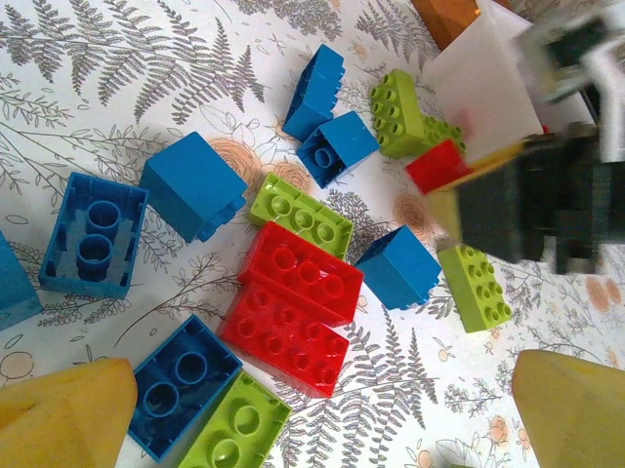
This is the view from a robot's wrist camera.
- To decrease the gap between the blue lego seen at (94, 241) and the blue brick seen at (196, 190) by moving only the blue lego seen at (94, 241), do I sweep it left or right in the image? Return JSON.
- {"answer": "right"}
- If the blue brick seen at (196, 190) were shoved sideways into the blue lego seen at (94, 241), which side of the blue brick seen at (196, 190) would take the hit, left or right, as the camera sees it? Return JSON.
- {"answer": "left"}
